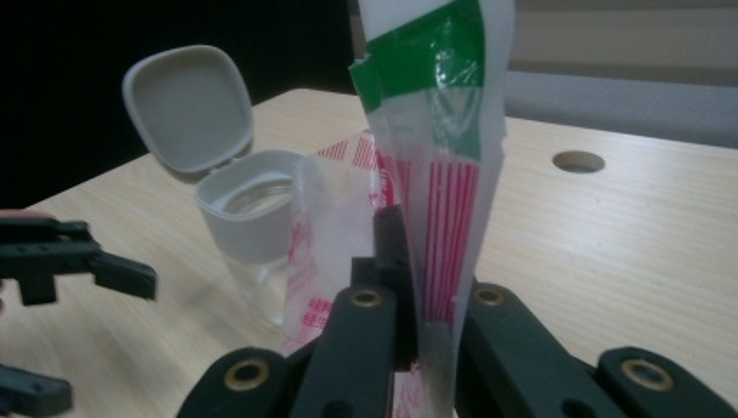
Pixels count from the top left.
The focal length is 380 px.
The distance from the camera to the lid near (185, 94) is 23.7 centimeters.
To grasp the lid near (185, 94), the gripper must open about 7.7 centimeters.
